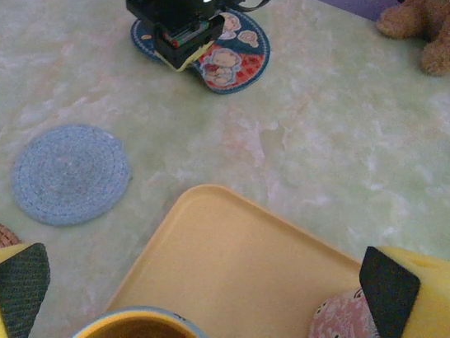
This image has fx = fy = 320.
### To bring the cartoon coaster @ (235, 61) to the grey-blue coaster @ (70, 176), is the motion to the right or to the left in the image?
Left.

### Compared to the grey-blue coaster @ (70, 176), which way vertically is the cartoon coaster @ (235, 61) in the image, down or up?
Up.

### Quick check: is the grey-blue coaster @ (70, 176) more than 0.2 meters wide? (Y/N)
N.

